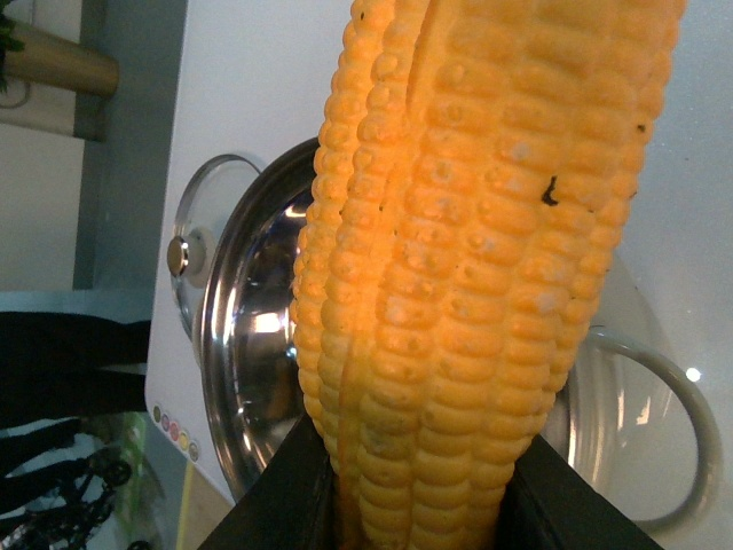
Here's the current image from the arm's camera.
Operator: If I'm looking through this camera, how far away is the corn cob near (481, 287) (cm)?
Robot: 6.2 cm
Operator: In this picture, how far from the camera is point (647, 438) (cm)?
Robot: 25.2 cm
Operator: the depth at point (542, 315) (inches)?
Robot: 2.5 in
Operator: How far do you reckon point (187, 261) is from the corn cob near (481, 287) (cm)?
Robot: 45.2 cm
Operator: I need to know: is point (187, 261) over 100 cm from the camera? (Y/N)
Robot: N
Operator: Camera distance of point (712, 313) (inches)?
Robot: 9.3 in
